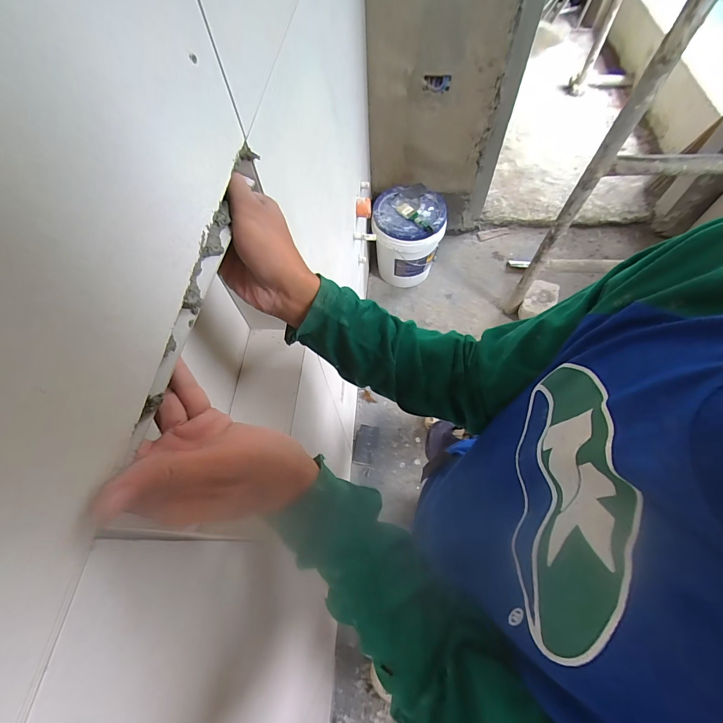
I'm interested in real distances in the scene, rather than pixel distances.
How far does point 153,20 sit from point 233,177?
103mm

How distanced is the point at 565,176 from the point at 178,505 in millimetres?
2613

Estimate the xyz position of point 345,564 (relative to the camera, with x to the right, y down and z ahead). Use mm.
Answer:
(-11, 136, 238)

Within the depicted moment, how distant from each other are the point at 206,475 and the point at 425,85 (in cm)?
162.3

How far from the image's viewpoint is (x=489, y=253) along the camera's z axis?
187.1 centimetres

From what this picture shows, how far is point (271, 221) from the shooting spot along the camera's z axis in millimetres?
292

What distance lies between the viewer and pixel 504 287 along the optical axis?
1.726 metres

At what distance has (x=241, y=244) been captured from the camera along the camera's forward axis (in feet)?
0.920

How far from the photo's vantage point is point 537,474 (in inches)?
10.14

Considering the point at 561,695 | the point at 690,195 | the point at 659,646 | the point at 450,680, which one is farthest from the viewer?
the point at 690,195

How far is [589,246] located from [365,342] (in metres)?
2.088

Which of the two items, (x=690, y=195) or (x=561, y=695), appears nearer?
(x=561, y=695)

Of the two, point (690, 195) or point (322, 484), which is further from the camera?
point (690, 195)

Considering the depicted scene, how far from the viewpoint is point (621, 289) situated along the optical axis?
250 millimetres

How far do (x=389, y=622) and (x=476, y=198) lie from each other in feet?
6.220

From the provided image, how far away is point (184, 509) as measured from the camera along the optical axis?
181 millimetres

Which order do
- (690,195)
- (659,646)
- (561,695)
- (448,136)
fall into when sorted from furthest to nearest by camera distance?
(690,195)
(448,136)
(561,695)
(659,646)

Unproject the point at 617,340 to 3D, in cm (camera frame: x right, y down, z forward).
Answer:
(16.8, -1.4, 23.1)

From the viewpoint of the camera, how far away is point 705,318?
0.197m

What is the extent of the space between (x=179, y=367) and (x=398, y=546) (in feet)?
0.680

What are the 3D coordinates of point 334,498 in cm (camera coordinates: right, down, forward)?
(-1.7, 8.9, 22.8)

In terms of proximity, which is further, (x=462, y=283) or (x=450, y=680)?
(x=462, y=283)

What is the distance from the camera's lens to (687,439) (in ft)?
0.538
